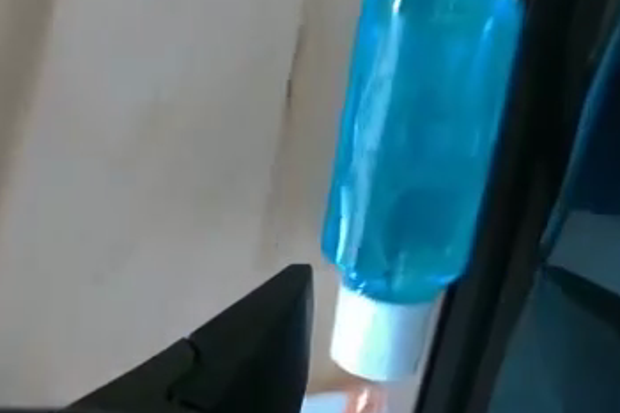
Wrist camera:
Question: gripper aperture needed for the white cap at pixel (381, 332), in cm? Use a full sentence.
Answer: The real-world width of the white cap at pixel (381, 332) is close to 2.5 cm.

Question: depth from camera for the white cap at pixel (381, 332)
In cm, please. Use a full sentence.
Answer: The white cap at pixel (381, 332) lies at roughly 13.7 cm from the camera.

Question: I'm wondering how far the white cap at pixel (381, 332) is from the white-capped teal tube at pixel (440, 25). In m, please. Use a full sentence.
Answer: Going straight from the white-capped teal tube at pixel (440, 25) to the white cap at pixel (381, 332) covers 0.071 m.

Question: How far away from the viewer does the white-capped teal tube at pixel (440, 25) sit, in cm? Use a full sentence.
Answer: In camera coordinates, the white-capped teal tube at pixel (440, 25) has a depth of 12.0 cm.

